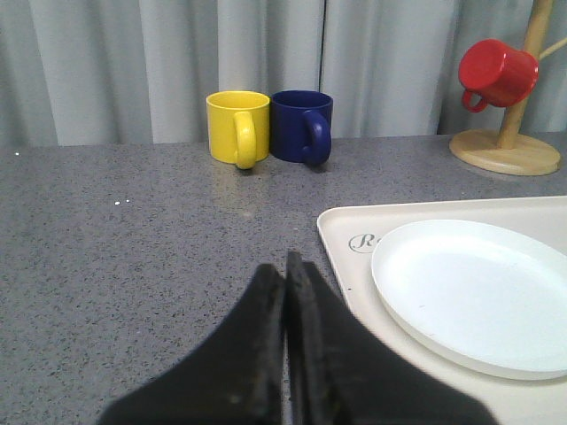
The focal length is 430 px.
Query: How far is pixel (512, 238) from me, looking through this camera?
Result: 0.419 m
Query: Please determine how far apart pixel (146, 75) and pixel (512, 238) are.
Result: 0.517 m
Query: What's farther from the viewpoint: pixel (350, 336) or pixel (250, 178)?
Result: pixel (250, 178)
Query: Can you tell me whether pixel (405, 262) or pixel (138, 69) is closer to the camera?
Result: pixel (405, 262)
Query: Guess how far pixel (146, 75) is from the lens.
Result: 0.634 m
Query: what is distance of pixel (236, 159) to the camera
Result: 0.597 m
Query: Distance, pixel (250, 178) to pixel (236, 159)?
Result: 0.044 m
